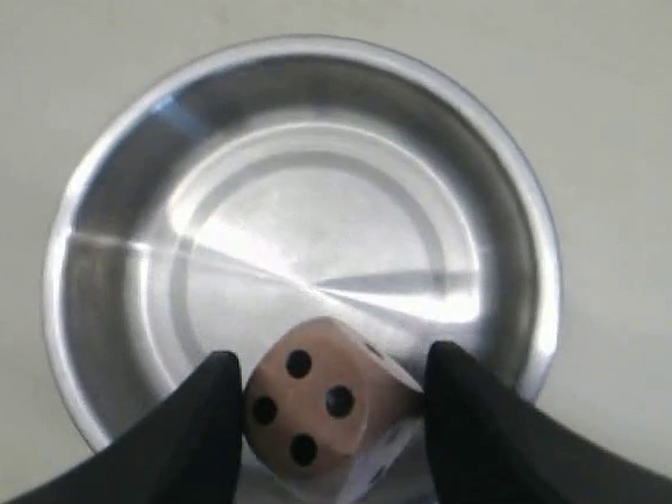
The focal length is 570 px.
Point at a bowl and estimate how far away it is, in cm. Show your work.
Pixel: (300, 52)
Edge pixels: (47, 259), (545, 201)
Size in the image = √((545 − 47)² + (259 − 201)²) = 501 px
Actual size ≈ 18.9 cm
Distance from the camera = focal length × actual size / size in the image = 570 × 18.9 / 501 = 21.5 cm
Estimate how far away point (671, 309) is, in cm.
22.5
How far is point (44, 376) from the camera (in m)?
0.250
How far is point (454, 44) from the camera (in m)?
0.240
